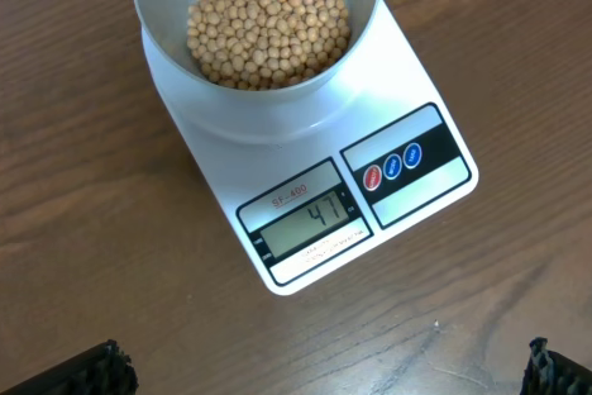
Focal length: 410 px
**Question:** Could you work out the full three-part move from my fingertips to the white scale at (414, 93), in cm?
**Answer:** right: 5.2, up: 3.6 and forward: 19.5

